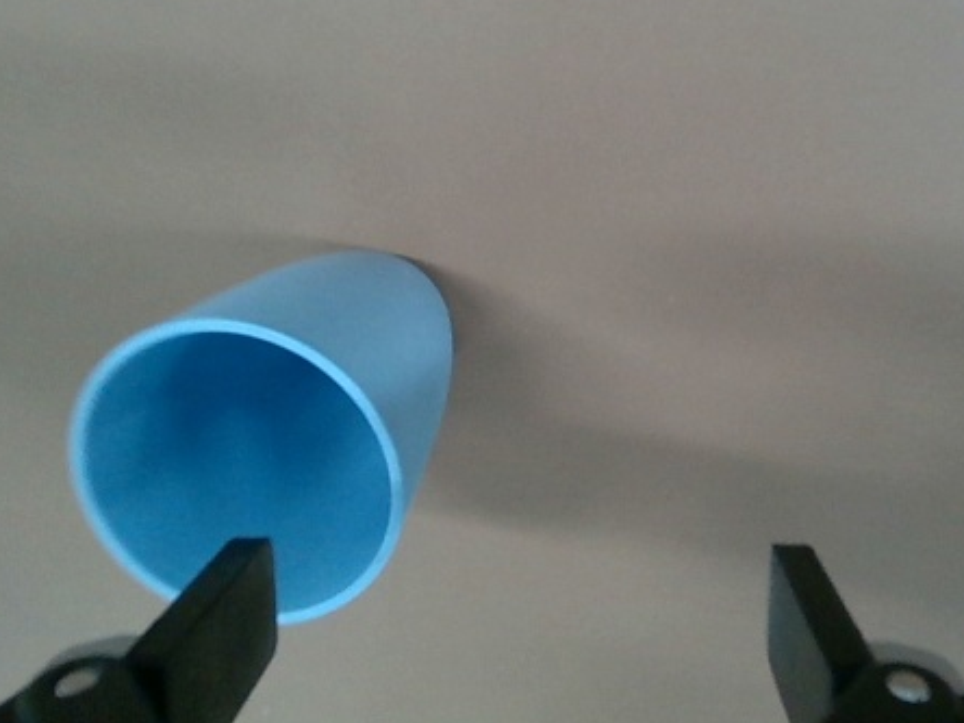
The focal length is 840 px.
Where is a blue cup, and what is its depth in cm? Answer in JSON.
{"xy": [278, 411], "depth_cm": 26.3}
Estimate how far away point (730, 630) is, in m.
0.32
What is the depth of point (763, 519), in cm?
30.5
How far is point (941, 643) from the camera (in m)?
0.32
